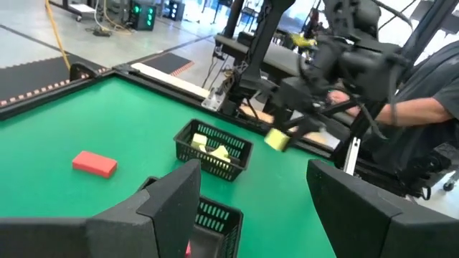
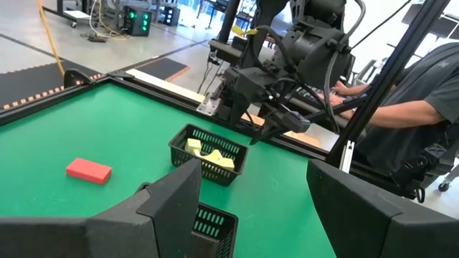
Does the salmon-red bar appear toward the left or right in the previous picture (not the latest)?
left

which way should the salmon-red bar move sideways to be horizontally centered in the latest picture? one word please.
right

